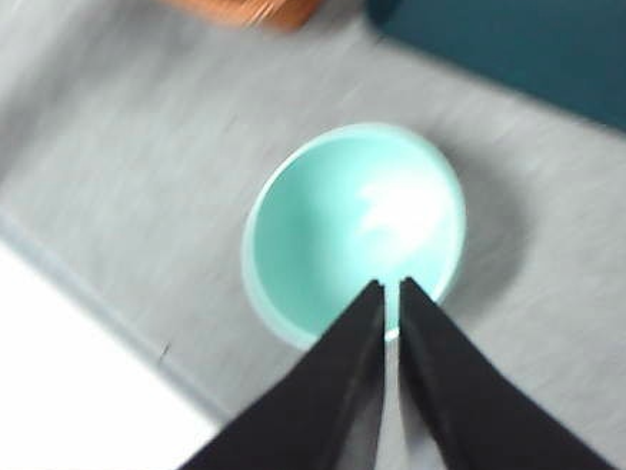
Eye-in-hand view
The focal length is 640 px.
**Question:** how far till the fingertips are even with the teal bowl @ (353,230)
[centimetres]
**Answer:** Around 24.1 centimetres

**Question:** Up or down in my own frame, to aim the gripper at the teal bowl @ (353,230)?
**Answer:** Down

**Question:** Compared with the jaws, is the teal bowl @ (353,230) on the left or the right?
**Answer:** Left

